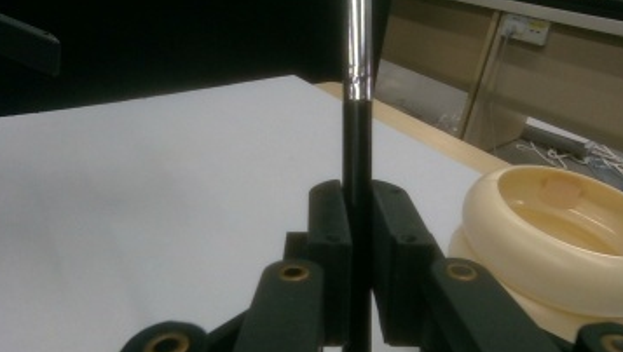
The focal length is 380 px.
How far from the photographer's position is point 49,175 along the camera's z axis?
0.352 m

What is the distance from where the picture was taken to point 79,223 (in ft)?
0.988

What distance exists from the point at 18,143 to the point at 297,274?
0.441 metres

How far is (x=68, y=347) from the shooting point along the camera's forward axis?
215 millimetres

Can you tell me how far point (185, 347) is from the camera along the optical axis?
5.5cm

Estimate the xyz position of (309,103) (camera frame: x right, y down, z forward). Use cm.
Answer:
(-0.2, -10.3, 54.6)

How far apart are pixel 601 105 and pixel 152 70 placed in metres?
1.331

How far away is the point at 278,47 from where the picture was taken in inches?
36.68

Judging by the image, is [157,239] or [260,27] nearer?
[157,239]

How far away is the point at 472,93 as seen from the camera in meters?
1.530

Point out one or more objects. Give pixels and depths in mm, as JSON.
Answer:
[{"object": "holder", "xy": [575, 230], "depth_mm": 234}, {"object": "handle", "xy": [356, 152], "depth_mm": 105}]

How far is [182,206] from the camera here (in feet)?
1.080

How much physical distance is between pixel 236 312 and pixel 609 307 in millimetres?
200

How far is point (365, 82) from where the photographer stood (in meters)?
0.108

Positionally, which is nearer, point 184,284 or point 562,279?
point 562,279

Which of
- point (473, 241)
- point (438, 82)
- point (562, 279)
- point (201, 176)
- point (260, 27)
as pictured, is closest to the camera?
point (562, 279)

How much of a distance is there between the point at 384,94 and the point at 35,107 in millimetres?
1933

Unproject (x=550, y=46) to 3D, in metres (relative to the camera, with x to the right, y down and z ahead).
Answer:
(0.810, -0.440, 1.272)
